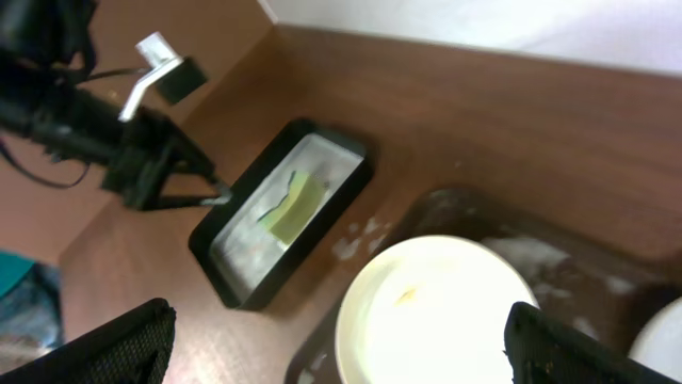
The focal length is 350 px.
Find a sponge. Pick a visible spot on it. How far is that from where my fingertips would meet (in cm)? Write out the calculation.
Where the fingertips would meet: at (337, 318), depth ≈ 9.5 cm
Sponge: at (285, 220), depth ≈ 44.8 cm
Ahead = object depth − fingertip depth = 44.8 − 9.5 = 35.3 cm
Right of the fingertips ≈ -6.8 cm
Down from the fingertips ≈ 0.3 cm
Straight-line distance = √(ahead² + right² + down²) = √(35.3² + (-6.8)² + 0.3²) = 36.0 cm
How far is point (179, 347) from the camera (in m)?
0.477
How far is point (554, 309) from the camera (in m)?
0.290
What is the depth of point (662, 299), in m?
0.261
